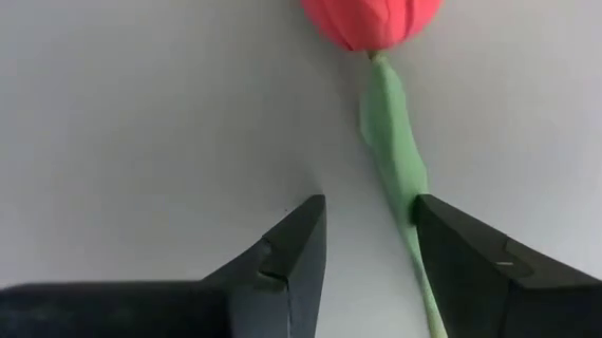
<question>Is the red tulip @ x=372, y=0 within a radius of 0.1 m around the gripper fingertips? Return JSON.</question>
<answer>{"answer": true}</answer>
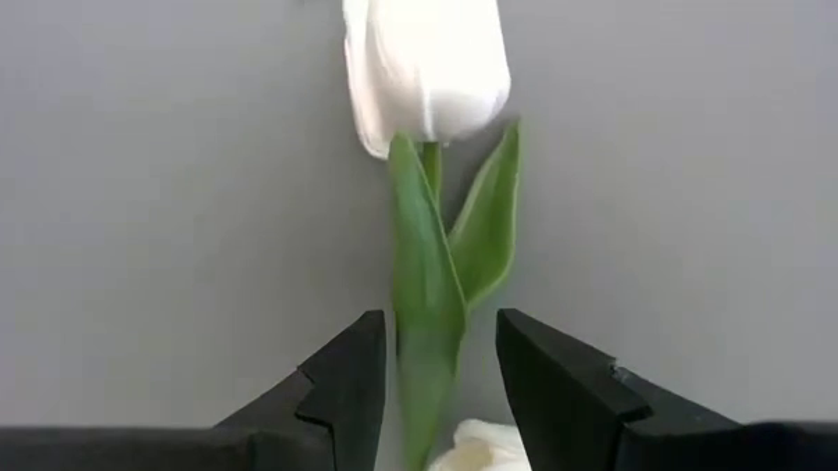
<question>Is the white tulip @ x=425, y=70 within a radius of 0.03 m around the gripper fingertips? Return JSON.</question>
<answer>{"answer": false}</answer>
